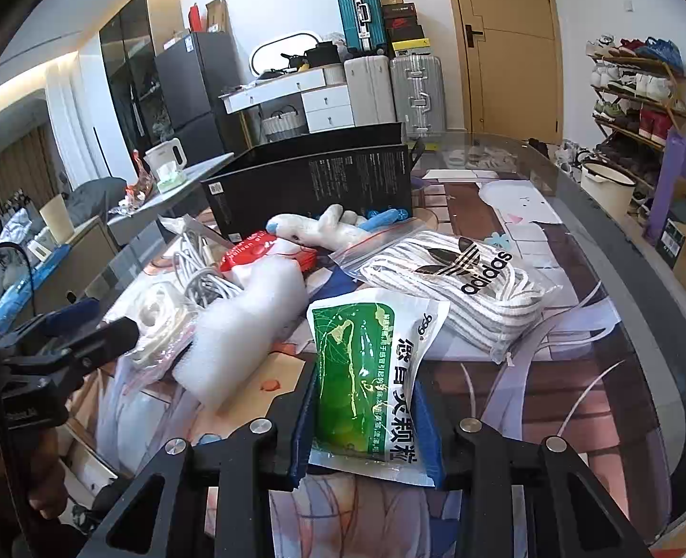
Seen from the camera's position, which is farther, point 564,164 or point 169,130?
point 169,130

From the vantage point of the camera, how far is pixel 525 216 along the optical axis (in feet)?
0.745

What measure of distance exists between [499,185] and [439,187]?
73mm

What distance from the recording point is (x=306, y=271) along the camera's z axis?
0.211 meters

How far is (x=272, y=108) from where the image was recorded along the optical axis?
7.003 feet

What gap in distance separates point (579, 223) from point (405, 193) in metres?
0.181

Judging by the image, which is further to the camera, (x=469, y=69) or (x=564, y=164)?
(x=469, y=69)

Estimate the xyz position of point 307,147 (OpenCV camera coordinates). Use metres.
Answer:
(-0.042, -0.147, 0.303)

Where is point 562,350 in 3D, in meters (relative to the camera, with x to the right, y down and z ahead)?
(0.116, 0.036, 0.119)

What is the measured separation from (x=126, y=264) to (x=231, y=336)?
327 millimetres

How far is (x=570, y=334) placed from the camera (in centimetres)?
12.4

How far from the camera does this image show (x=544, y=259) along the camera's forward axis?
0.177m

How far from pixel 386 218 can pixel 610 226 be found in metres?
0.240

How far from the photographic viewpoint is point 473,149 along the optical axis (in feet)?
1.424

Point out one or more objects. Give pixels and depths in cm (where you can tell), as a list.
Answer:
- red-lidded pack [255,250]: 21.0 cm
- open black box [312,184]: 21.0 cm
- glass table [635,274]
- white plush toy [322,224]: 19.6 cm

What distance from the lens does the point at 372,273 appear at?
0.547ft

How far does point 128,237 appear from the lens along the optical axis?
115.2cm

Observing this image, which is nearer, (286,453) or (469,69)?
(286,453)
